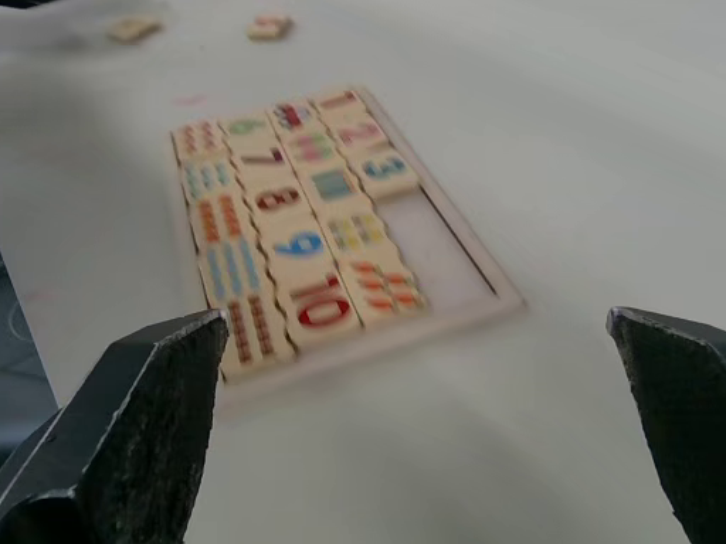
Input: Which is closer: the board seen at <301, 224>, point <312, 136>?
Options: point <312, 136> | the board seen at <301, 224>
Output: the board seen at <301, 224>
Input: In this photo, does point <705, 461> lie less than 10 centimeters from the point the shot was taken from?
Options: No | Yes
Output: Yes
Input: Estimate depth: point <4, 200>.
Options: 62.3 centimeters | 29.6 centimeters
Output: 29.6 centimeters
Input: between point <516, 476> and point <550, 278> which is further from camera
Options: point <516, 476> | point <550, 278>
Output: point <550, 278>
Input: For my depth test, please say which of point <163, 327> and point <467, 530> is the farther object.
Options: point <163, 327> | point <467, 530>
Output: point <467, 530>
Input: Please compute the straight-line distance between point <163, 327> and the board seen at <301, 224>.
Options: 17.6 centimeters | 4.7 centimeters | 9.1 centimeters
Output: 17.6 centimeters
